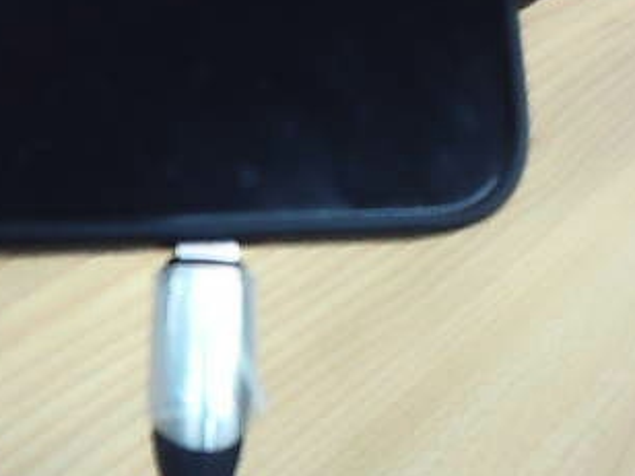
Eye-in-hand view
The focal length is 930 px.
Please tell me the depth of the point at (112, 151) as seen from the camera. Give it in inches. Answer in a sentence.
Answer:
In this image, the depth of the point at (112, 151) is roughly 3.5 in.
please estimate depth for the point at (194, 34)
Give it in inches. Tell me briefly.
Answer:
The depth of the point at (194, 34) is 3.7 in.
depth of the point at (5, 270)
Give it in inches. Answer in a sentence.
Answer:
The camera sees the point at (5, 270) at a depth of 7.4 in.
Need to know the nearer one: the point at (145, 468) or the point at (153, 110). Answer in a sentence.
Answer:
Checking the point at (145, 468) against the point at (153, 110), the one with less depth is the point at (153, 110).
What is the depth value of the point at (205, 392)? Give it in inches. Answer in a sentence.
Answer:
Measured from the camera, the point at (205, 392) is 3.4 in away.
